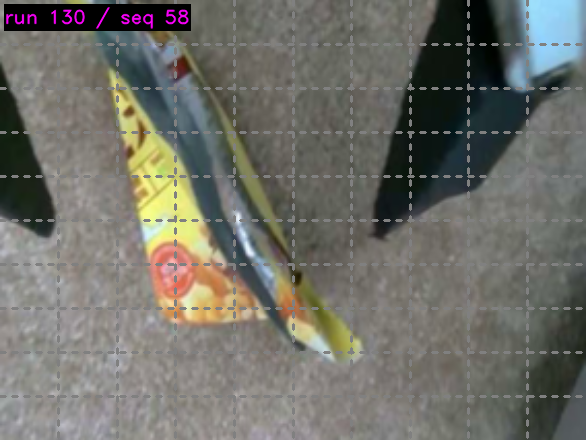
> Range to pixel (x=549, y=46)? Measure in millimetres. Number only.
70
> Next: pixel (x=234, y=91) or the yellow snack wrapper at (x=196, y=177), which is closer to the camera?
yellow snack wrapper at (x=196, y=177)
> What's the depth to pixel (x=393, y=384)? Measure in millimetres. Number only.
198
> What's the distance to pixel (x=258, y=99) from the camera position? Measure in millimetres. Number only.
155
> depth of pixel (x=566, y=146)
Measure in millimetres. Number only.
170
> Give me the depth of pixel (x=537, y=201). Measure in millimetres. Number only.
176
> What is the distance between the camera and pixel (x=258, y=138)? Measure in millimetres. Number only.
159
